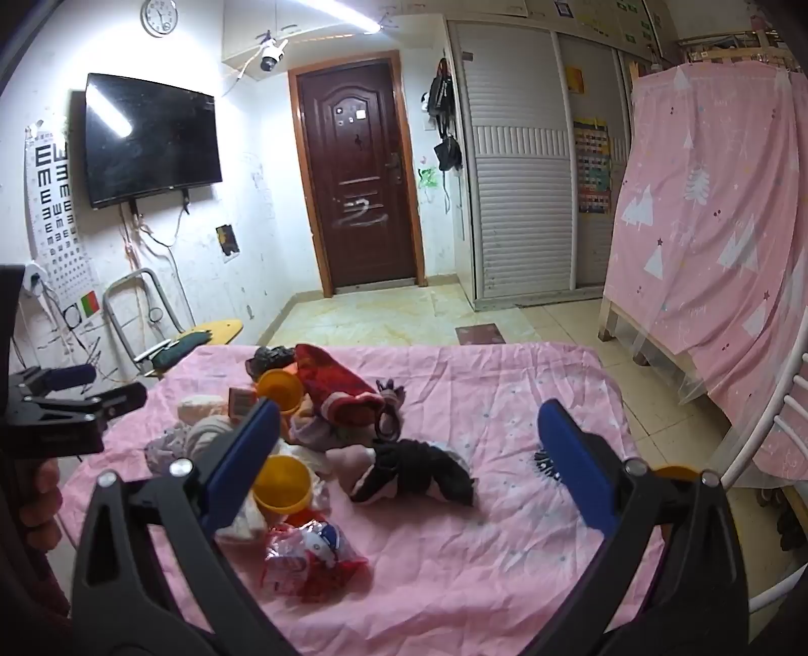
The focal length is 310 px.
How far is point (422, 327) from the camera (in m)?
2.032
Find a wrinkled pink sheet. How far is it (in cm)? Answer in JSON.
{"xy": [469, 582], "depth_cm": 13.2}
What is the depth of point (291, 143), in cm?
213.3
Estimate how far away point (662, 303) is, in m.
1.052
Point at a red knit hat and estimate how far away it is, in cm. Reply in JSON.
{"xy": [341, 395], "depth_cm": 22.3}
